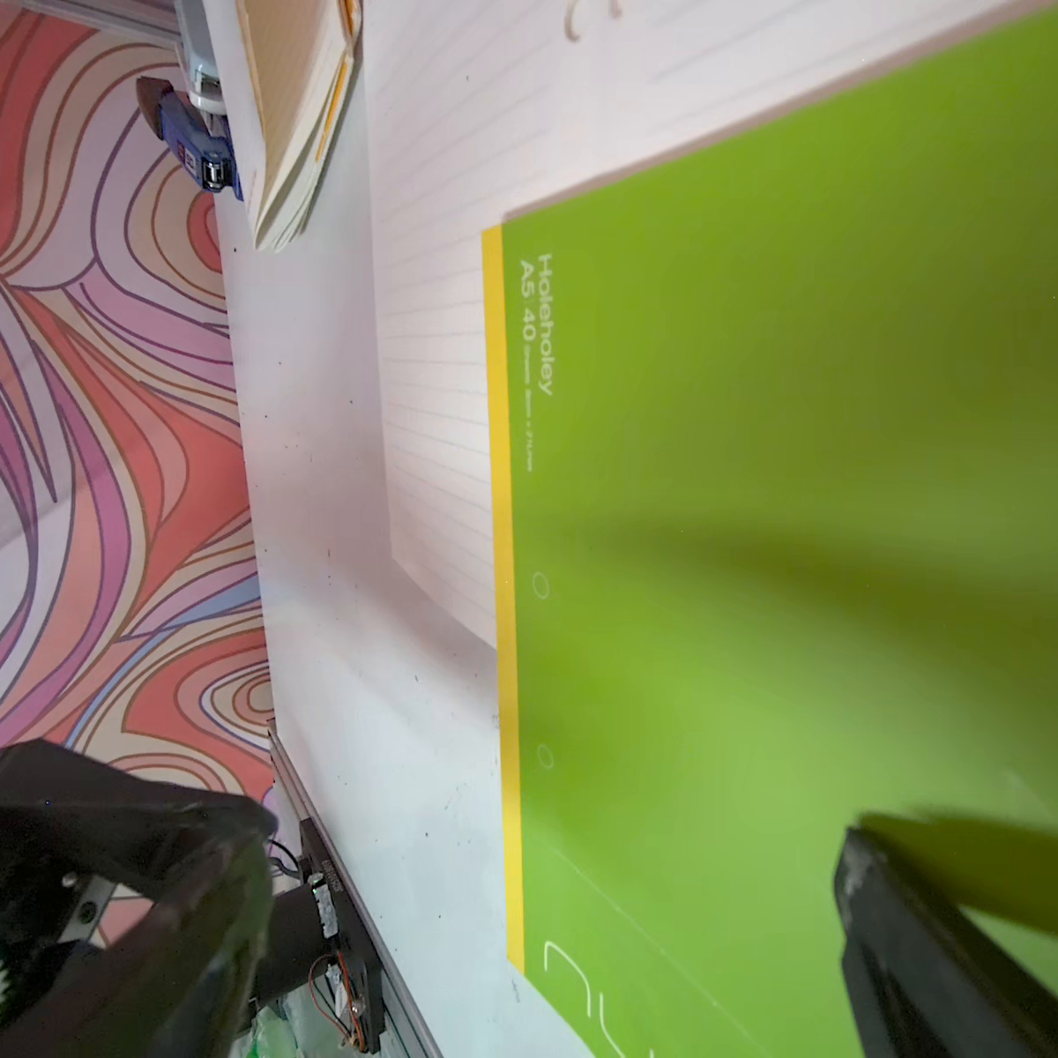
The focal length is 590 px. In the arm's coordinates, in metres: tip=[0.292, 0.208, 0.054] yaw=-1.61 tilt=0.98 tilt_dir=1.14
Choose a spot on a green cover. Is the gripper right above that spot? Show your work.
Green cover: at (931, 550)
Where the gripper would land: (730, 784)
Gap right in the picture ≈ 0.034 m
Gap up in the picture ≈ 0.049 m
Picture right, in the arm's axes = (cos(yaw), sin(yaw)) = (cos(-1.61), sin(-1.61)) = (-0.039, -0.999)
Picture up, in the arm's axes = (-sin(yaw), cos(yaw)) = (0.999, -0.039)
Move = gap right × picture right + gap up × picture up = 0.034 × (-0.039, -0.999) + 0.049 × (0.999, -0.039) = (0.048, -0.036) m
Target = tip + move = (0.292, 0.208) + (0.048, -0.036) = (0.340, 0.172) m
Length of the move = √(0.048² + (-0.036)²) = 0.060 m
Lined up (within 0.02 m)? 0.060 ≥ 0.02, so no
